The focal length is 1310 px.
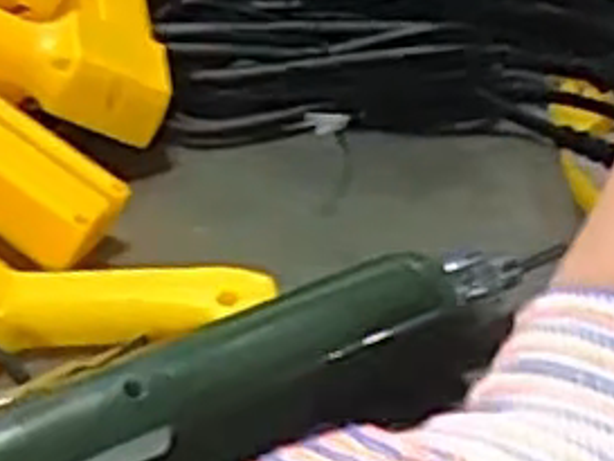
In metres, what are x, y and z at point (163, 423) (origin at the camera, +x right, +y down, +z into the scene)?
(-0.040, 0.054, 0.366)

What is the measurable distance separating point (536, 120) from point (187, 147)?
0.16 m

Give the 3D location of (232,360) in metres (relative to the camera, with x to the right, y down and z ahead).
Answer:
(-0.022, 0.038, 0.385)

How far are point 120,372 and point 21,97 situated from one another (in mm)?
212

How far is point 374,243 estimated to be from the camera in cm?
52.9

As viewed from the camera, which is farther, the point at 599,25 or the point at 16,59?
the point at 599,25

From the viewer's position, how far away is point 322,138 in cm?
60.2

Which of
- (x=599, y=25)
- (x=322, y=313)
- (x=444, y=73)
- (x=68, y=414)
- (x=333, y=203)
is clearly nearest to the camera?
(x=68, y=414)

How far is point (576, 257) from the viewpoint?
0.890 feet

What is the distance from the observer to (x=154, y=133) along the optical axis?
22.49 inches

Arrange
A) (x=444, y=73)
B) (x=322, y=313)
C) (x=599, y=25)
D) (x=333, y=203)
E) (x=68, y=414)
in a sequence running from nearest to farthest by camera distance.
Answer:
(x=68, y=414), (x=322, y=313), (x=333, y=203), (x=444, y=73), (x=599, y=25)

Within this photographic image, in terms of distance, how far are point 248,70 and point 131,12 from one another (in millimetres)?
61

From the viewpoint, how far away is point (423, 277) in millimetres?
440

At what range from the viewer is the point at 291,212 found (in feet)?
1.78

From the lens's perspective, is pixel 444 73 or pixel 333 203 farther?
pixel 444 73

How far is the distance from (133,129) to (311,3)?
127 millimetres

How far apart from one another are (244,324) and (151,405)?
4.5 cm

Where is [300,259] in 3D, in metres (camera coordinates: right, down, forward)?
(-0.003, 0.012, 0.522)

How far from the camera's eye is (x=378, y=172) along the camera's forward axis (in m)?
0.57

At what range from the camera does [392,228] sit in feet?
1.75

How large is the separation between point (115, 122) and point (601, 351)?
14.13 inches

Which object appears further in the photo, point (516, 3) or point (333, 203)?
point (516, 3)

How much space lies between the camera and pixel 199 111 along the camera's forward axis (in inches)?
23.84
